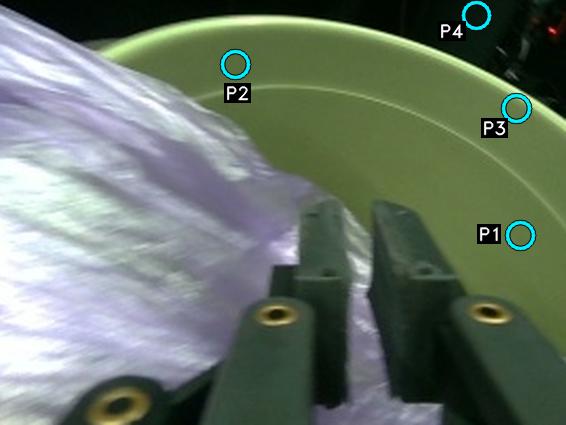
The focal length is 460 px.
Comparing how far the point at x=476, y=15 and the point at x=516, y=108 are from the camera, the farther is the point at x=476, y=15.
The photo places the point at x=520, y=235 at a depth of 20.4 centimeters.
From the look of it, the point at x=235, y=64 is 20.0 centimeters from the camera.
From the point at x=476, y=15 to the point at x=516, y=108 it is 149.6 centimeters.
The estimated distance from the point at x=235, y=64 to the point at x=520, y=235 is 15.0 centimeters.
